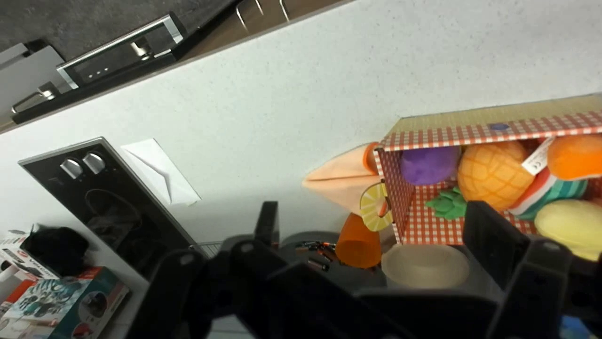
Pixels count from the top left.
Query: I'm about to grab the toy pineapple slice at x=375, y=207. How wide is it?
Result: roughly 1.7 inches
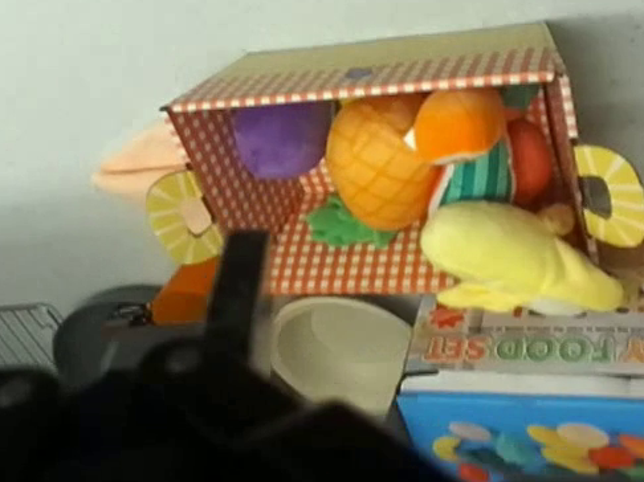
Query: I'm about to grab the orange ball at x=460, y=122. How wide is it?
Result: roughly 2.3 inches
